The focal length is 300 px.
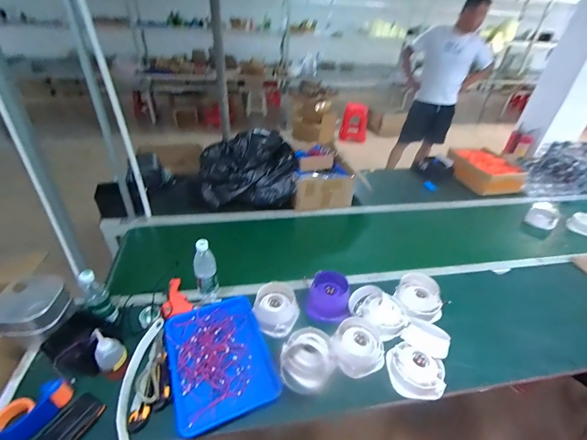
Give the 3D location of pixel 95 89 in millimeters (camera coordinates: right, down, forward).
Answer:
(-660, -437, 995)

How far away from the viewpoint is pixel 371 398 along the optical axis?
31.08 inches

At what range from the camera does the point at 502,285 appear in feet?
3.528

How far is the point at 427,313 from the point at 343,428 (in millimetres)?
745

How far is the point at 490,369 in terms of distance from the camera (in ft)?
2.758

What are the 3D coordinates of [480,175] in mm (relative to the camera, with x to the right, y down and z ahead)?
(997, -236, 1593)

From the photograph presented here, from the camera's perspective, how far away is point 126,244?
50.49 inches

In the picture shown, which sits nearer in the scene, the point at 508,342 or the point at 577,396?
the point at 508,342

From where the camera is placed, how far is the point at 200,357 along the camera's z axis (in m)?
0.807

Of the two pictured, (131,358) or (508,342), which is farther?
(508,342)

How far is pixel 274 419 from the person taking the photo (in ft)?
2.435

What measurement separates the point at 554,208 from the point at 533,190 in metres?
0.494

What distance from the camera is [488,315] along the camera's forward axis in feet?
3.225

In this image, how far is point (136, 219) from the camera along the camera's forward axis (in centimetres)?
128.7

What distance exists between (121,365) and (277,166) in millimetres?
920

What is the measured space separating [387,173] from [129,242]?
4.576 ft

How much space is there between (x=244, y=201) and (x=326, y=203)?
38.4 centimetres

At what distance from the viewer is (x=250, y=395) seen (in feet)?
2.440

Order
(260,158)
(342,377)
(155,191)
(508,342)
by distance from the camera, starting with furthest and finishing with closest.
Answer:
(155,191) → (260,158) → (508,342) → (342,377)

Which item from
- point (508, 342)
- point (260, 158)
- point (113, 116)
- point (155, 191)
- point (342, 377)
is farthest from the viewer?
point (155, 191)

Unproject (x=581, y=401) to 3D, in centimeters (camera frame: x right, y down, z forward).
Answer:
(141.7, 89.5, 146.7)

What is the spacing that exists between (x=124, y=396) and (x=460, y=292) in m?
1.066

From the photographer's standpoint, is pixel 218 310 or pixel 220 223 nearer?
pixel 218 310
